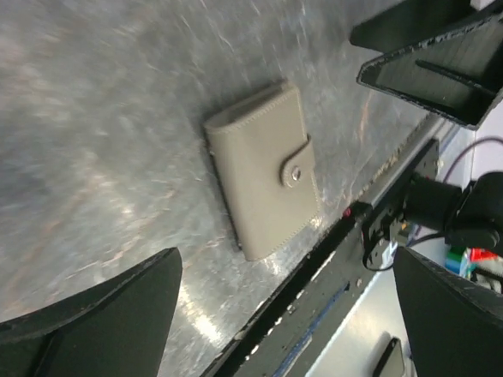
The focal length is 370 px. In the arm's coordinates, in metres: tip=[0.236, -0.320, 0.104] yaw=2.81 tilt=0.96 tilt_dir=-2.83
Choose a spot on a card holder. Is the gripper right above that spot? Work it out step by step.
Card holder: pixel (261, 147)
Going straight down, the gripper lands at: (160, 200)
Error right in the picture ≈ 0.060 m
Error up in the picture ≈ 0.023 m
Picture right, in the arm's axes = (cos(yaw), sin(yaw)) = (cos(2.81), sin(2.81)) = (-0.946, 0.326)
Picture up, in the arm's axes = (-sin(yaw), cos(yaw)) = (-0.326, -0.946)
Move = error right × picture right + error up × picture up = 0.060 × (-0.946, 0.326) + 0.023 × (-0.326, -0.946) = (-0.064, -0.002) m
Target = tip + move = (0.236, -0.320) + (-0.064, -0.002) = (0.172, -0.322) m
Length of the move = √((-0.064)² + (-0.002)²) = 0.064 m
Lined up (within 0.02 m)? 0.064 ≥ 0.02, so no
